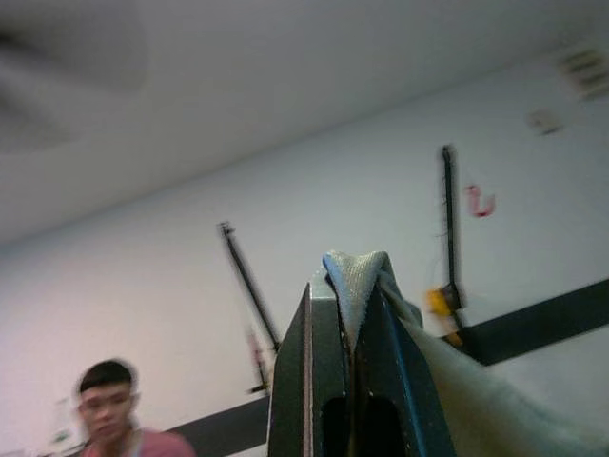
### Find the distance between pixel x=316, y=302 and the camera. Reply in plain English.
The distance between the lens and pixel x=316, y=302 is 8.5 centimetres.

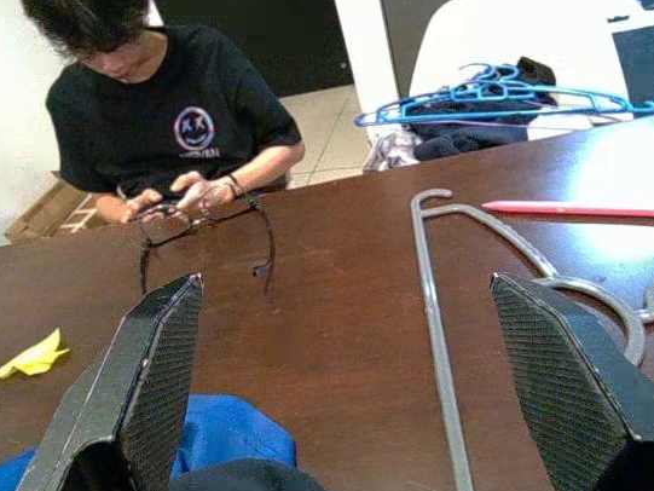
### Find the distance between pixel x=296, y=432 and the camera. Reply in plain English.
The distance between the lens and pixel x=296, y=432 is 29.7 centimetres.

